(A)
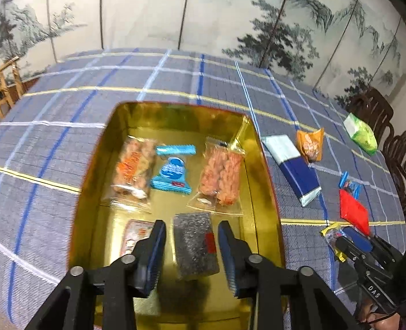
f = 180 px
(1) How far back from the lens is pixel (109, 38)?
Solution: 774 millimeters
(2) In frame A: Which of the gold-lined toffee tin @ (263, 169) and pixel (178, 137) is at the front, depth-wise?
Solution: the gold-lined toffee tin @ (263, 169)
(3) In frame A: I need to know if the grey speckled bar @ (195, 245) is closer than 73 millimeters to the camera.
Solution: nope
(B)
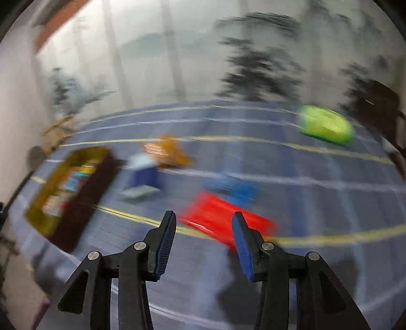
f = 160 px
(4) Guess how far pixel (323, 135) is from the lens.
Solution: 304 millimeters
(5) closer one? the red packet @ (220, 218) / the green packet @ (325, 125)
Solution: the red packet
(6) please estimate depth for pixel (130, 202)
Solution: 241 millimeters
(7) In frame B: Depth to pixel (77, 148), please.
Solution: 461 millimeters
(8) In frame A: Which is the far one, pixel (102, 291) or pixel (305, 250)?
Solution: pixel (305, 250)
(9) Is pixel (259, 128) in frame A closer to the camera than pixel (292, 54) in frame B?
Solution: yep
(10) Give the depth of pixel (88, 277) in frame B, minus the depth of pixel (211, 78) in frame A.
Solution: -331 millimeters
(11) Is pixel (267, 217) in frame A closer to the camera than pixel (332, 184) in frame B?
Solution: yep
